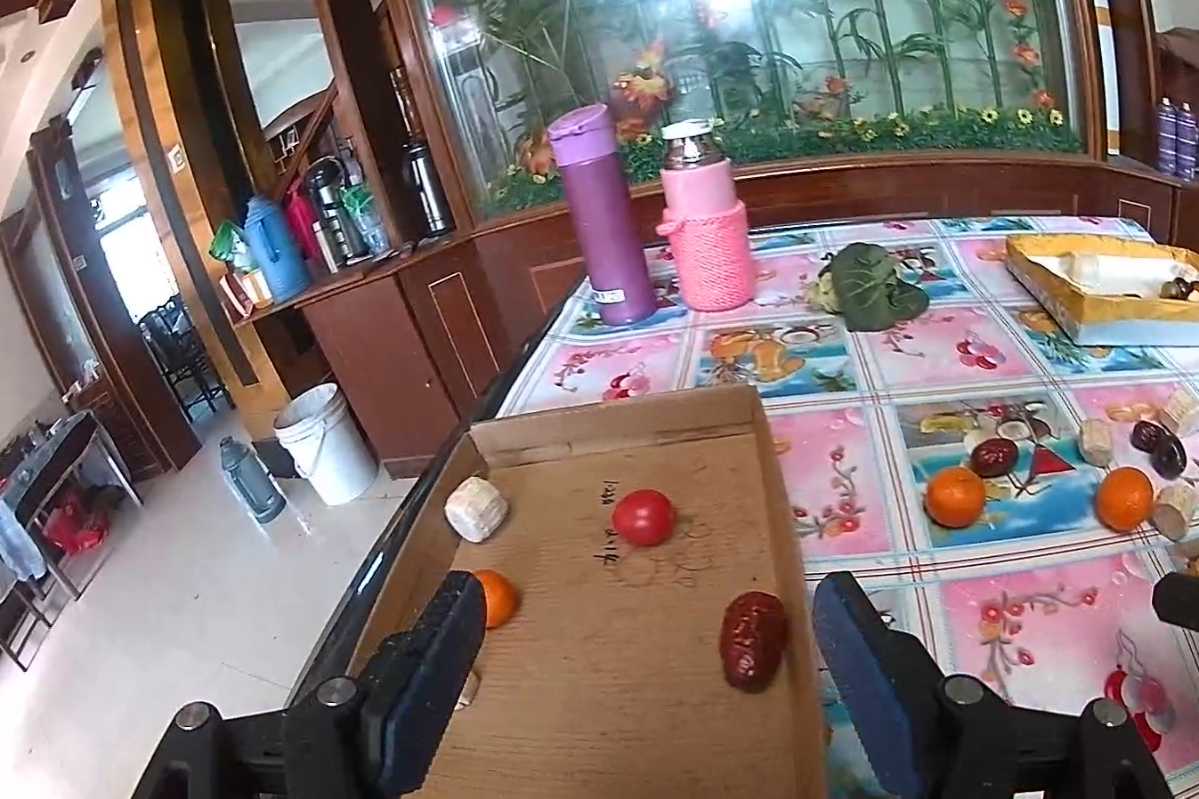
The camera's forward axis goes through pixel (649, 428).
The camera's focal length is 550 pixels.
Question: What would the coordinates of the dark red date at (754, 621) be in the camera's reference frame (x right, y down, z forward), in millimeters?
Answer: (43, 80, 217)

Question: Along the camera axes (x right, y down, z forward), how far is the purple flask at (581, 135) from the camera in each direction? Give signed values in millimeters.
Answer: (-65, -275, 454)

